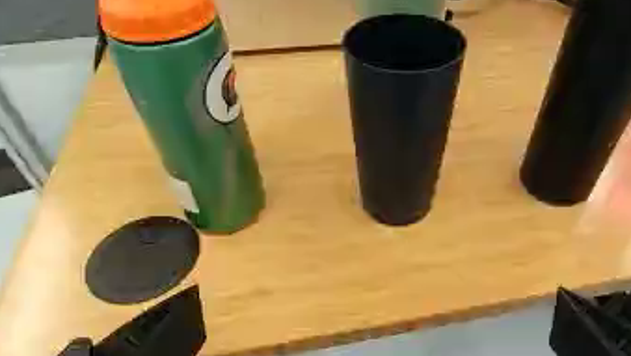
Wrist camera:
If the tall black cup were knocked directly away from the black bottle @ [605, 49], would it slide toward the left or right edge of the picture?
left
Which side of the tall black cup is the midpoint between the black bottle @ [605, 49] and the tall black cup, left or right?
right
